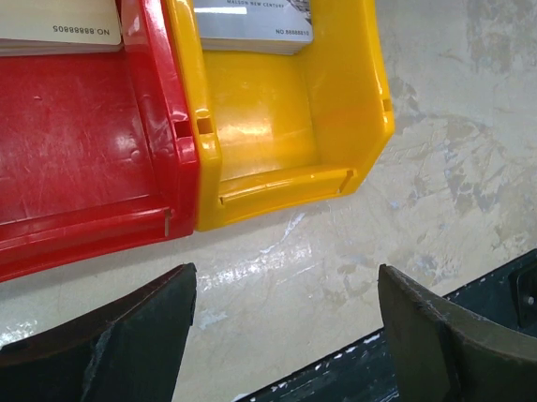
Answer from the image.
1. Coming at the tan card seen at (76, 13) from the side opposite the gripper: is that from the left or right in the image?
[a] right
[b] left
b
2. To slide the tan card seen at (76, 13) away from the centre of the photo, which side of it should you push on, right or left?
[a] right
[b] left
a
